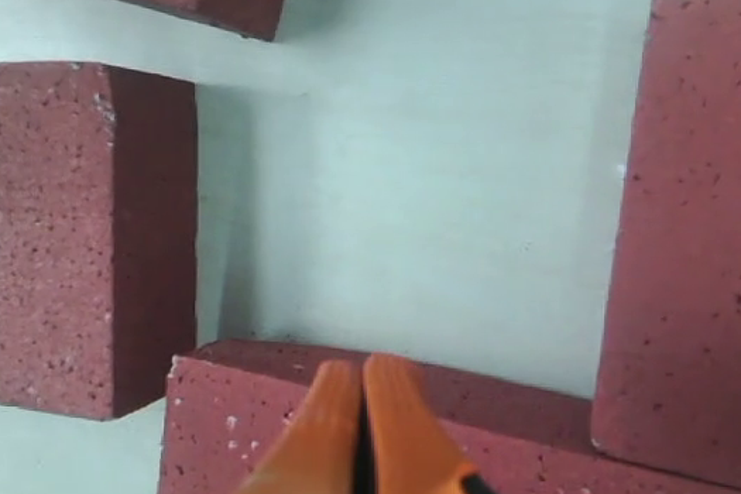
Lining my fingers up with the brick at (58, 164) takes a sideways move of one hundred millimetres to the left.
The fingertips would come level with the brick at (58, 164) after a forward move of one hundred twenty-three millimetres.
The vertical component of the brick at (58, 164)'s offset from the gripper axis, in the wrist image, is ten millimetres up.
